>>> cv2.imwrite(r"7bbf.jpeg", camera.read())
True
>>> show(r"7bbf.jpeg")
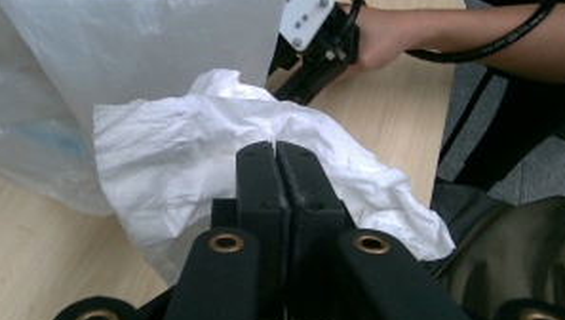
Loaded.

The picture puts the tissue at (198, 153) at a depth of twelve centimetres.
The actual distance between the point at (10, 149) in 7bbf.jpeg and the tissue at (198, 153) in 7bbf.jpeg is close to fifteen centimetres.
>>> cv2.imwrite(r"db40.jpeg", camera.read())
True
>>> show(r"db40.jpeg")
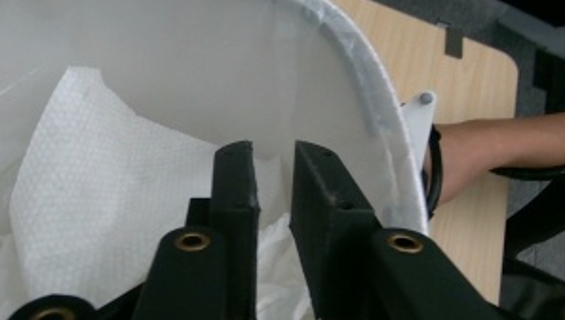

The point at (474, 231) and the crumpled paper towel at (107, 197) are thirty-six centimetres apart.
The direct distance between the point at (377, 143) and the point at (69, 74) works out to fourteen centimetres.
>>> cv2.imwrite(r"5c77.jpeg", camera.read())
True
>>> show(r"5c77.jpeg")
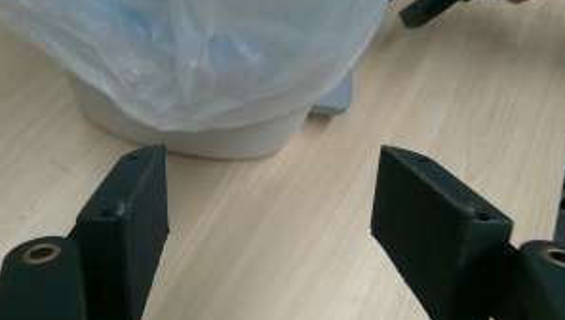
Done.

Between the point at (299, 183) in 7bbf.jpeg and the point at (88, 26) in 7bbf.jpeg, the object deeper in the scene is the point at (88, 26) in 7bbf.jpeg.
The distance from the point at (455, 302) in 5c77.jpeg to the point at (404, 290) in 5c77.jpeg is twenty-two centimetres.
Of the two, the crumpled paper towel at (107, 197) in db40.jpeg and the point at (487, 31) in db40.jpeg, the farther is the point at (487, 31) in db40.jpeg.
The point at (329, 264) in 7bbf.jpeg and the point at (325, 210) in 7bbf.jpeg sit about one centimetre from each other.
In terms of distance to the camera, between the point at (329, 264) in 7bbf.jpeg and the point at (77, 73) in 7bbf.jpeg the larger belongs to the point at (77, 73) in 7bbf.jpeg.
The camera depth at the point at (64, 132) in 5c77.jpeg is twenty-eight centimetres.
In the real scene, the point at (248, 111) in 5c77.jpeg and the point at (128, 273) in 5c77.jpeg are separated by fourteen centimetres, point to point.
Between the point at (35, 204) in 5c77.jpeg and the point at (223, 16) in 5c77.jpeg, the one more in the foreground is the point at (223, 16) in 5c77.jpeg.
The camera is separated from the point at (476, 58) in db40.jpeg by fifty-two centimetres.
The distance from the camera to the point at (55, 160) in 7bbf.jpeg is twenty-two centimetres.
